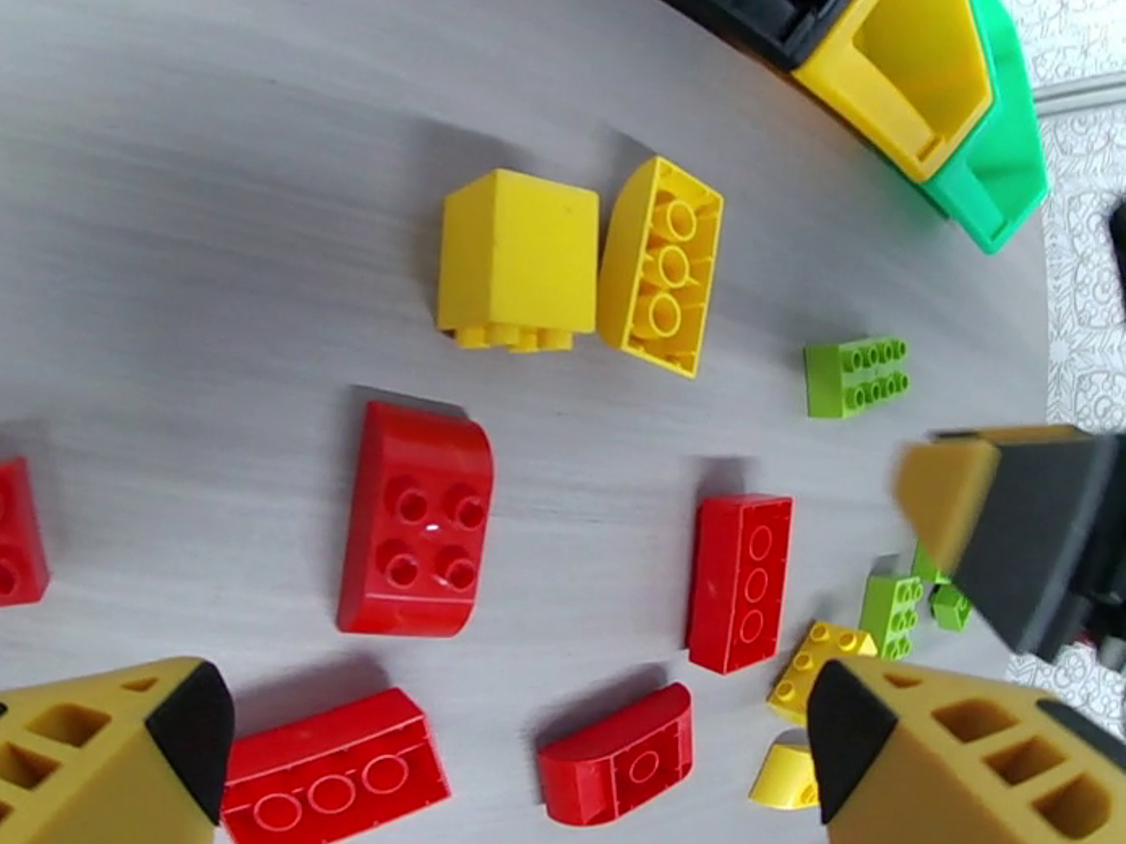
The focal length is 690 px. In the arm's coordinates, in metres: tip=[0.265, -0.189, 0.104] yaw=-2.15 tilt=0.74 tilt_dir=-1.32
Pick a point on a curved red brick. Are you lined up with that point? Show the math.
Curved red brick: pixel (617, 755)
Spot straight below the gripper: (313, 585)
Offset right in the image ≈ 0.093 m
Offset up in the image ≈ -0.069 m
Image right, in the arm's axes = (cos(yaw), sin(yaw)) = (cos(-2.15), sin(-2.15)) = (-0.547, -0.837)
Image up, in the arm's axes = (-sin(yaw), cos(yaw)) = (0.837, -0.547)
Move = offset right * image right + offset up * image up = 0.093 * (-0.547, -0.837) + (-0.069) * (0.837, -0.547) = (-0.109, -0.040) m
Target = tip + move = (0.265, -0.189) + (-0.109, -0.040) = (0.156, -0.229) m
Length of the move = sqrt((-0.109)^2 + (-0.040)^2) = 0.116 m
Lined up (within 0.02 m)? 0.116 >= 0.02, so no
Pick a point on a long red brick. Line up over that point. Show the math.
Long red brick: pixel (336, 775)
Spot straight below the gripper: (313, 585)
Offset right in the image ≈ -0.003 m
Offset up in the image ≈ -0.050 m
Image right, in the arm's axes = (cos(yaw), sin(yaw)) = (cos(-2.15), sin(-2.15)) = (-0.547, -0.837)
Image up, in the arm's axes = (-sin(yaw), cos(yaw)) = (0.837, -0.547)
Move = offset right * image right + offset up * image up = -0.003 * (-0.547, -0.837) + (-0.050) * (0.837, -0.547) = (-0.040, 0.030) m
Target = tip + move = (0.265, -0.189) + (-0.040, 0.030) = (0.225, -0.159) m
Length of the move = sqrt((-0.040)^2 + 0.030^2) = 0.050 m
Lined up before moving (within 0.02 m)? 0.050 >= 0.02, so no
